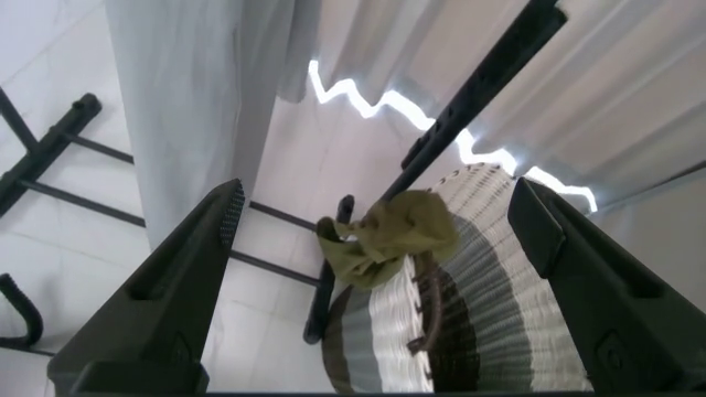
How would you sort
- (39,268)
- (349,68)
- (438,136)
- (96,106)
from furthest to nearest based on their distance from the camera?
(349,68) → (96,106) → (39,268) → (438,136)

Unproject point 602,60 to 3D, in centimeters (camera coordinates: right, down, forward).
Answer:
(65.0, -35.4, 91.1)

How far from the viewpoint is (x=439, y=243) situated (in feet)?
1.40

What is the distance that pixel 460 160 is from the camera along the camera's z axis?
4.023 ft

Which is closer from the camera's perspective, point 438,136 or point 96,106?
point 438,136

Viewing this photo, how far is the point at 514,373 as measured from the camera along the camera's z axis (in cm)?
64.6

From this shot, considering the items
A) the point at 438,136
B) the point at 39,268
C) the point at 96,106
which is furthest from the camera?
the point at 96,106

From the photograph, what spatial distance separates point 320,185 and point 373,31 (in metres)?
0.47

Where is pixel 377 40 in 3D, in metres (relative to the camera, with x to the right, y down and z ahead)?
(0.079, -0.455, 1.032)

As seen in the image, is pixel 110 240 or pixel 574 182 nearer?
pixel 110 240

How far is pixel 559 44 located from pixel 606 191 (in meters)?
0.60

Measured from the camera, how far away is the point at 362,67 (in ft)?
3.63

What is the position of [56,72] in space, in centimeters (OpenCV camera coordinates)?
(-74.6, -31.9, 89.9)

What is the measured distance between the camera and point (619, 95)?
970 millimetres

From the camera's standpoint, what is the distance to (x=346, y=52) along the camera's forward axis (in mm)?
1079

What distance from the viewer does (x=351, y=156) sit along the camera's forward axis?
1091 millimetres

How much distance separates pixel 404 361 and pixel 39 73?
3.536 feet

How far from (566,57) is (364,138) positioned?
1.942ft

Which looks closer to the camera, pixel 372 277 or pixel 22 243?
pixel 372 277

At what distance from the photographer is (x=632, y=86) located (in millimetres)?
943

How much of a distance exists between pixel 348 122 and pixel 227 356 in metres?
0.75

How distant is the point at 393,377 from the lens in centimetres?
48.6

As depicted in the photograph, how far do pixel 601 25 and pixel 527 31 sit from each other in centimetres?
70.6
